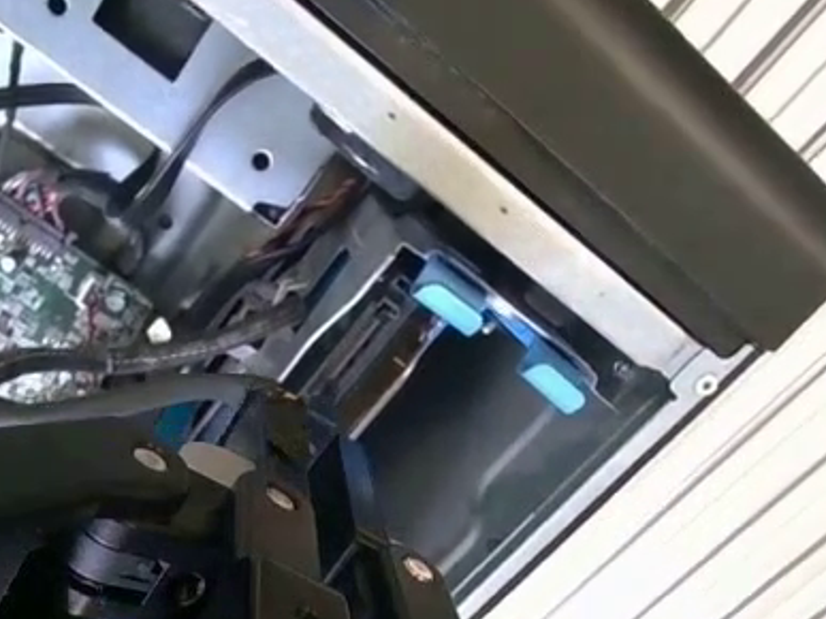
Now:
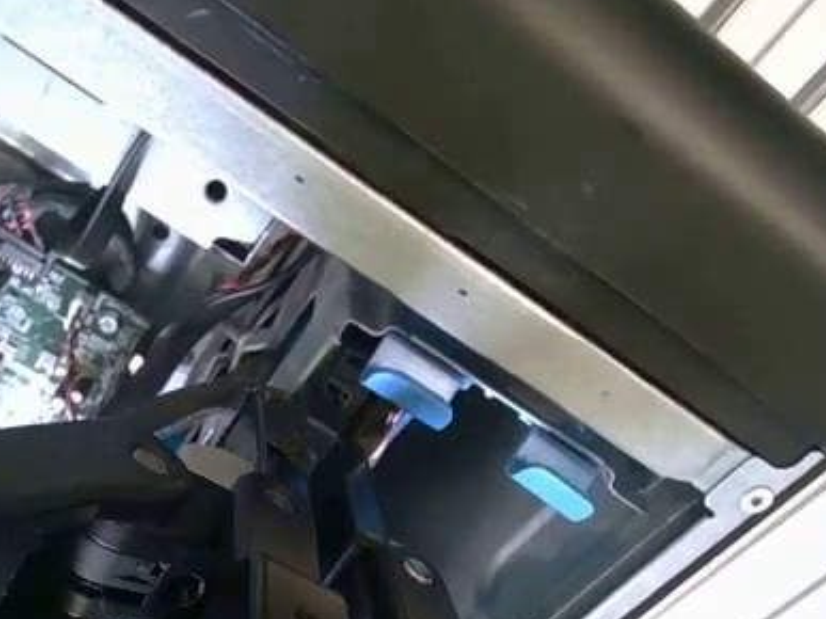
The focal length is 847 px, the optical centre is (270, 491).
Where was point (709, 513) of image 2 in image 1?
[673, 396]
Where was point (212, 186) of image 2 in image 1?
[257, 158]
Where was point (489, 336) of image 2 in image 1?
[519, 247]
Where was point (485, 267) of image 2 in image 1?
[521, 191]
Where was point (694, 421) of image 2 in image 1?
[664, 319]
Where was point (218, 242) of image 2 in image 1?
[257, 206]
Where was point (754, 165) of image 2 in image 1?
[708, 121]
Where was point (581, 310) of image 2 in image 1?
[588, 226]
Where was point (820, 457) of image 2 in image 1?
[751, 349]
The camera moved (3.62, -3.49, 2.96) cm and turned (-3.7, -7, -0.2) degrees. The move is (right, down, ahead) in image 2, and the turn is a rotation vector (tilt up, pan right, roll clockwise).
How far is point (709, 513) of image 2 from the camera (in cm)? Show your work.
Same point in image 1: (673, 396)
Lens distortion: small
Without the rotation = (673, 396) rotated by (3.7, 7, 0.2) degrees = (814, 333)
Disparity in y = 333 − 513 = -180 px
Pixels from centre = 333 − 491 = -158 px
Depth = (focal length × move down − pixels from centre × move ahead) / disparity = (847 × (-3.49) − (-158) × 2.96) / (-180) = (-2956.03 − (-467.68)) / (-180) = -2488.35 / (-180) = 13.8 cm
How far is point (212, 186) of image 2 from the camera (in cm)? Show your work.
Same point in image 1: (257, 158)
Lens distortion: small
Without the rotation = (257, 158) rotated by (3.7, 7, 0.2) degrees = (363, 91)
Disparity in x = 363 − 212 = 151 px
Pixels from centre = 363 − 270 = 93 px
Depth = (focal length × move right − pixels from centre × move ahead) / disparity = (847 × 3.62 − 93 × 2.96) / 151 = (3066.14 − 275.28) / 151 = 2790.86 / 151 = 18.5 cm
